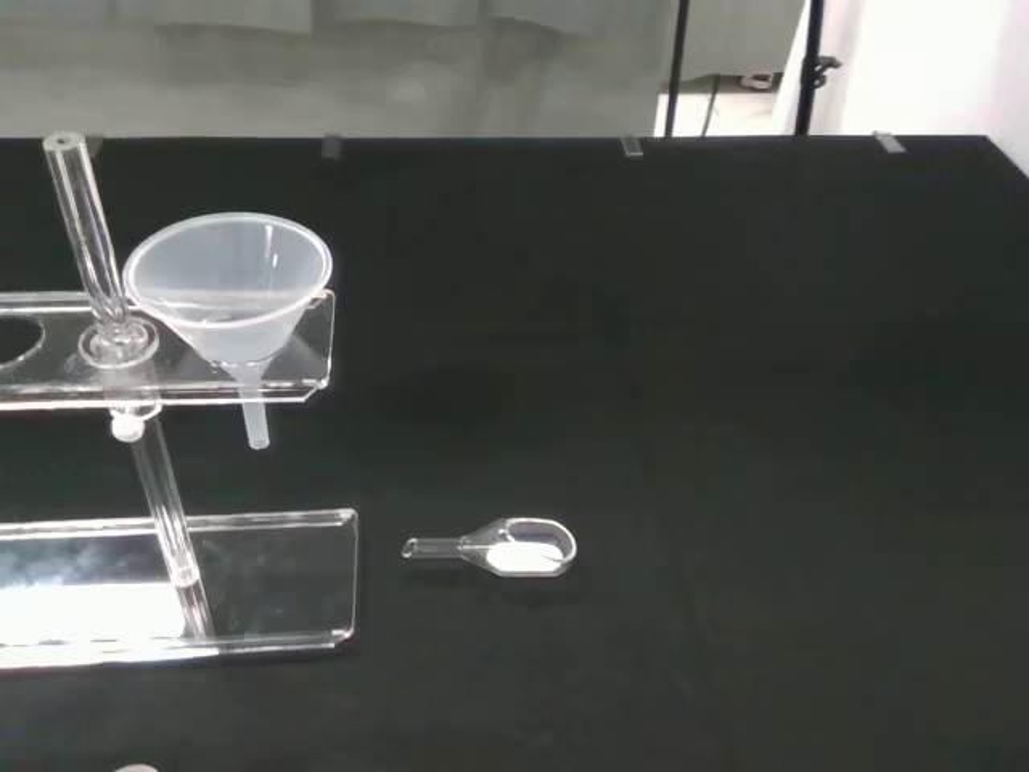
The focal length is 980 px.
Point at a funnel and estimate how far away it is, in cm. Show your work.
Position in the image: (230, 280)
Opposite edges: (196, 350), (325, 246)
Apparent size = sqrt((325 - 196)**2 + (350 - 246)**2) = 166 px
Real size ~ 7.6 cm
Distance = focal length * real size / apparent size = 980 * 7.6 / 166 = 44.9 cm
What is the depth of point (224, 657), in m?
0.546
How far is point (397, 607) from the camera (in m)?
0.578
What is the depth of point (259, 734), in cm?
51.4
